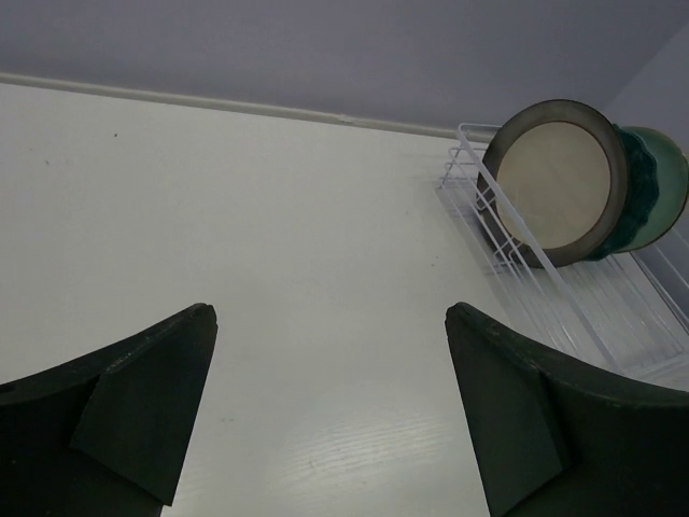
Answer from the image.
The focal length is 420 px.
<question>Point 590,448 is how far from the camera?</question>
<answer>about 6.3 cm</answer>
<question>How distant is point 93,196 from point 97,307?</question>
<answer>about 14.4 cm</answer>
<question>Distance of point 298,127 from the lens?</question>
<answer>about 66.1 cm</answer>
